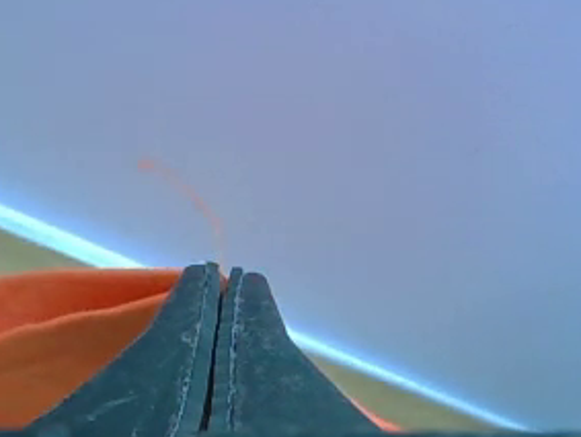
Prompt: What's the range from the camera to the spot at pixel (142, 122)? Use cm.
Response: 67.7 cm

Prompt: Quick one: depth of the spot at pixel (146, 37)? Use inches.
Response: 24.0 in

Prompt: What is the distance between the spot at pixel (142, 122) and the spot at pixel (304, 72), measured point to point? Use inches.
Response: 5.8 in

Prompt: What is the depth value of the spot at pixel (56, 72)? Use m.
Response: 0.636 m

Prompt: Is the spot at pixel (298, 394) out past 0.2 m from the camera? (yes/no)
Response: no

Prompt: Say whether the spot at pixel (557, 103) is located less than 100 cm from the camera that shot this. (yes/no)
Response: yes

